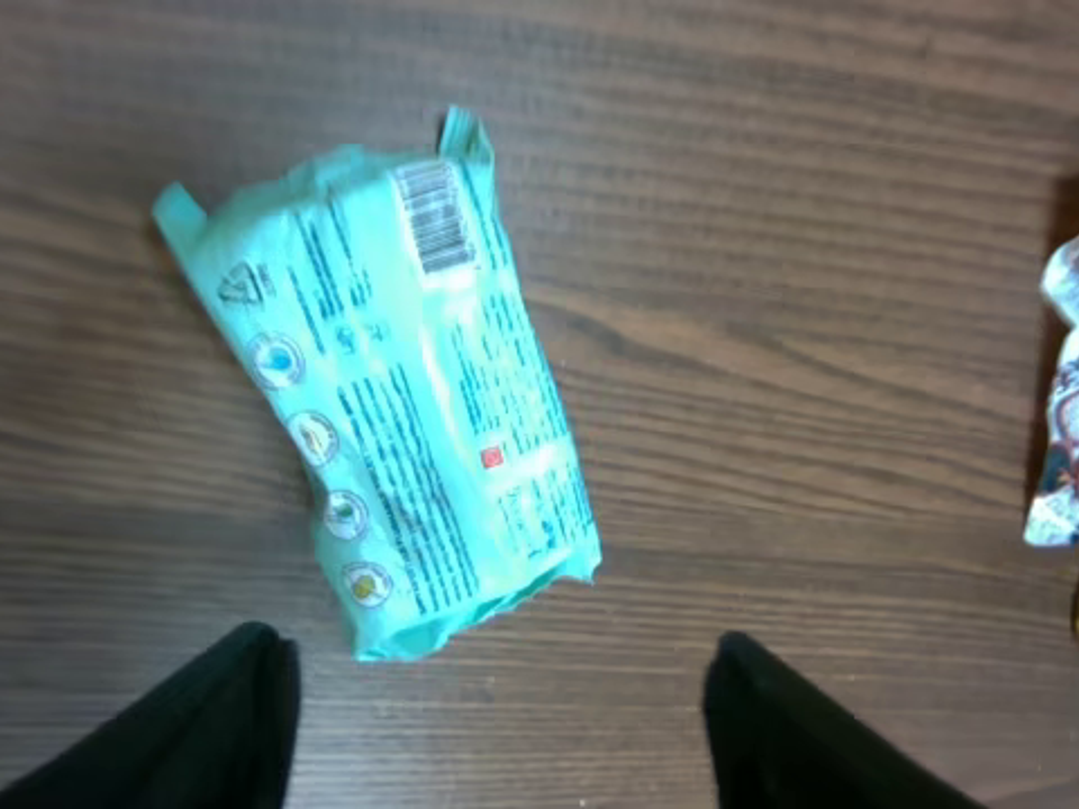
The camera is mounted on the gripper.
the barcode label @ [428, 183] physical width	1.3 cm
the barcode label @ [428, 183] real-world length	2.5 cm
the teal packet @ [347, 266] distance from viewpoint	16.5 cm
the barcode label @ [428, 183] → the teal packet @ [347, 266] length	2.7 cm
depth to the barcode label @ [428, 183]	17.0 cm
